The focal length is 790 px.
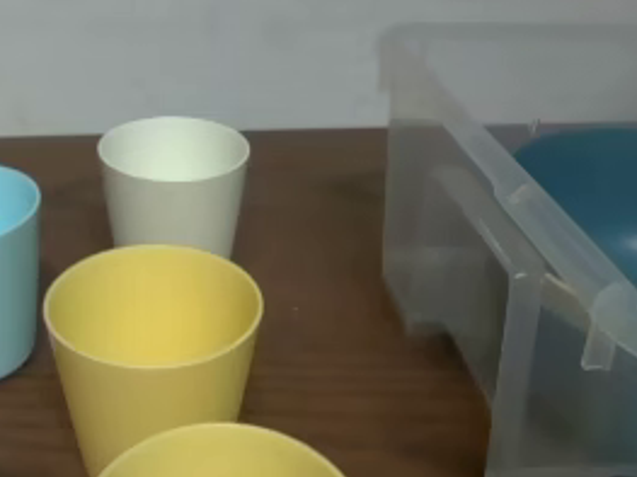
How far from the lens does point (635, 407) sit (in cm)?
22.2

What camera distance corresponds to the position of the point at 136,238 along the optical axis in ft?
1.244

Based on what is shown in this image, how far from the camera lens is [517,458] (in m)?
0.295

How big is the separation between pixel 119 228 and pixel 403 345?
153 mm

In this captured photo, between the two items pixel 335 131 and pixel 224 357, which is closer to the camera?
pixel 224 357

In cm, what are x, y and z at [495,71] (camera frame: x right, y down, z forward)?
(8.6, -8.4, 41.3)

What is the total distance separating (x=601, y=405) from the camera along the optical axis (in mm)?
232

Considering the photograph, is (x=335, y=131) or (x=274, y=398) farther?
(x=335, y=131)

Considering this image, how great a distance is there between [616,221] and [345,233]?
0.496 ft

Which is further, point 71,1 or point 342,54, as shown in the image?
point 342,54

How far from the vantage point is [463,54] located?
1.323ft

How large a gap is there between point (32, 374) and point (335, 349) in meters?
0.147

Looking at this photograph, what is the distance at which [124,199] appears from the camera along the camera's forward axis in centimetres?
36.5

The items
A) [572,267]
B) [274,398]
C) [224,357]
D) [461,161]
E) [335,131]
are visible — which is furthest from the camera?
[335,131]

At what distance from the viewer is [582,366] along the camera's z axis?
227mm

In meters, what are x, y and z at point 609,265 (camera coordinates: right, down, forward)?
(0.076, 0.007, 0.224)

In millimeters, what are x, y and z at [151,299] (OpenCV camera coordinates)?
(-67, 24, 309)

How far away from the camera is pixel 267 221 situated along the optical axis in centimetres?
49.6

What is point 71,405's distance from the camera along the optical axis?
0.271 m

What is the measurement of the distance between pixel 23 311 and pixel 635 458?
246mm

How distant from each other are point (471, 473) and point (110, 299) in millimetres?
164

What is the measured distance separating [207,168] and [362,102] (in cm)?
24.5

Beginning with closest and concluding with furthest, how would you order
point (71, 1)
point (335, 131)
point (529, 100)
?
point (529, 100)
point (71, 1)
point (335, 131)
